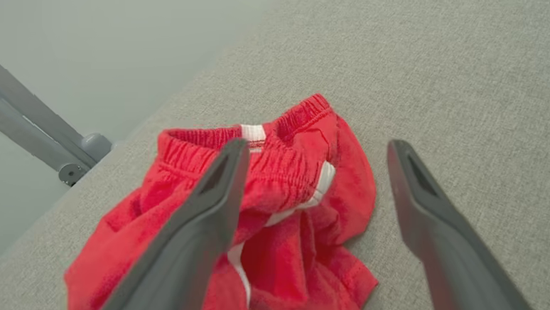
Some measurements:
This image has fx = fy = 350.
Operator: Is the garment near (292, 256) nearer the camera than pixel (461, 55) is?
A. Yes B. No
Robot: A
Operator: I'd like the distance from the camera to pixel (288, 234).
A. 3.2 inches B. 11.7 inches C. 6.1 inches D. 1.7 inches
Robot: C
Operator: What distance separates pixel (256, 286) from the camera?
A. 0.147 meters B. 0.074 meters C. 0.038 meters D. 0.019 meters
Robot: A
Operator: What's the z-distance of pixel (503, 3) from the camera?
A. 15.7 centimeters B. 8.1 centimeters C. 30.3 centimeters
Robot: C
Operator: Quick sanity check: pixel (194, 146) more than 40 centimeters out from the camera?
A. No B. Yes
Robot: A
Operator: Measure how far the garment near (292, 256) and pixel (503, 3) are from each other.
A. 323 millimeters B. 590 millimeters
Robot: A
